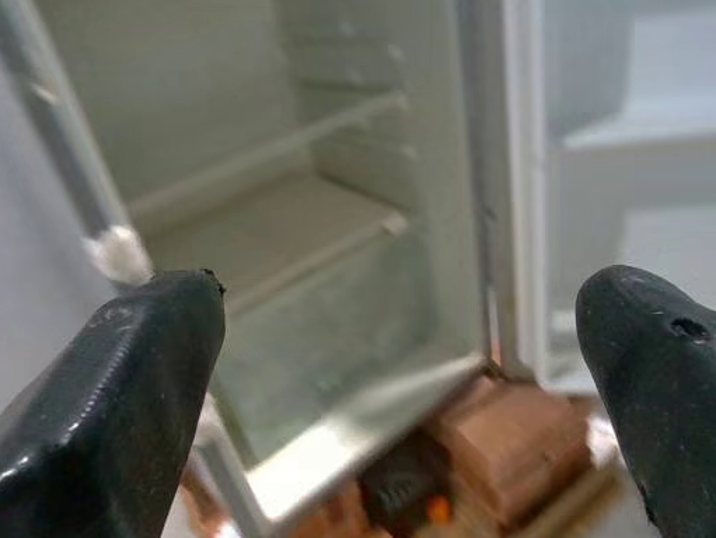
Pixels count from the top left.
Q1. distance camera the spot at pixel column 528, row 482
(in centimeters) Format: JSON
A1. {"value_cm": 78.4}

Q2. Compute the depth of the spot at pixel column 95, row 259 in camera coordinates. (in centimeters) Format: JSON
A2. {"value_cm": 39.6}

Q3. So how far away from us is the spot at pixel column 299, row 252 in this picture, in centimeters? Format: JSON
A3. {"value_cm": 69.2}

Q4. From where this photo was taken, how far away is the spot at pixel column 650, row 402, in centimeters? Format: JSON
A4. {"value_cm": 7.6}

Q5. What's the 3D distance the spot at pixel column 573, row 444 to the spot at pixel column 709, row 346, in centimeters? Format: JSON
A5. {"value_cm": 83.7}

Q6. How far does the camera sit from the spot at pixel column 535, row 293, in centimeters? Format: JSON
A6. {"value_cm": 64.9}

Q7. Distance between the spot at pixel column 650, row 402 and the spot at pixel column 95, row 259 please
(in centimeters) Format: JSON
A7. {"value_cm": 39.0}

